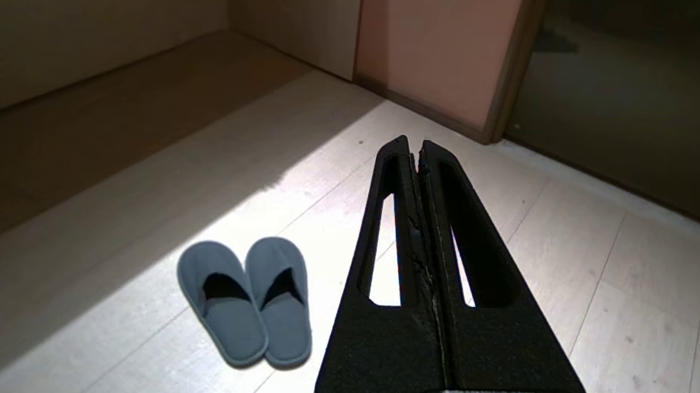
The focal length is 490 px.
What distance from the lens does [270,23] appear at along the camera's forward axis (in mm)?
1565

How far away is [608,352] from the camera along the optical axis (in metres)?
0.888

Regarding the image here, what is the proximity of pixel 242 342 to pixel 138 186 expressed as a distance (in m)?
0.467

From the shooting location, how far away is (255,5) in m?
1.561

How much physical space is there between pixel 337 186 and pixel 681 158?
819 millimetres

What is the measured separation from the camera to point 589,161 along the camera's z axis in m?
1.250

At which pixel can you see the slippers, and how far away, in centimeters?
[245,301], 88.8 centimeters

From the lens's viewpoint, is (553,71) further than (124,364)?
Yes

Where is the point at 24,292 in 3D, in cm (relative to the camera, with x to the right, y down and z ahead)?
(-56.1, 16.5, 88.5)

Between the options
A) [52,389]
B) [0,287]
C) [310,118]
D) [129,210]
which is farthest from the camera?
[310,118]

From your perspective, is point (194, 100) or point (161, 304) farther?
point (194, 100)

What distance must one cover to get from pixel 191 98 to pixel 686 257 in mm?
1305

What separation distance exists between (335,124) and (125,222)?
1.898ft

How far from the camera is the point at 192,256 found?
3.143ft

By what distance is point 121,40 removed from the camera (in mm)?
1400

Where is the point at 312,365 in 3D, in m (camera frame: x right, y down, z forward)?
(-0.060, 0.278, 0.830)

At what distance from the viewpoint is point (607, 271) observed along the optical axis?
1034 mm

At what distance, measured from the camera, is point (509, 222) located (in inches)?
44.21
